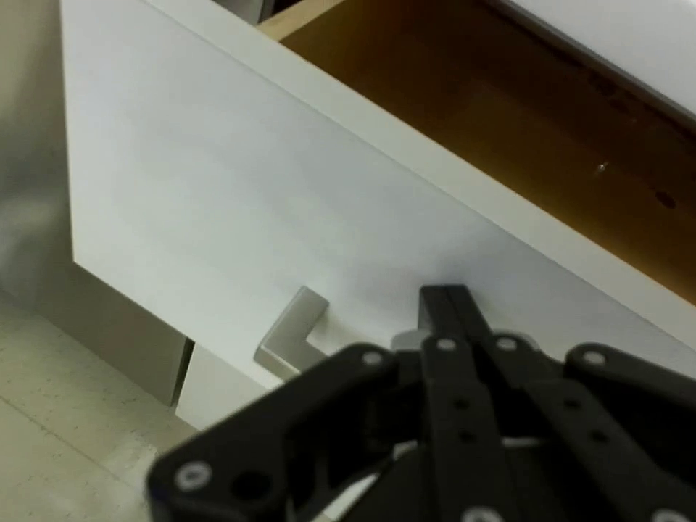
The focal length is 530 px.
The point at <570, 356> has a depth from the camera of 0.121 meters.
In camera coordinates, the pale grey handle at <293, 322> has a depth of 0.194 meters.
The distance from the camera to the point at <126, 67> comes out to 0.173 meters.
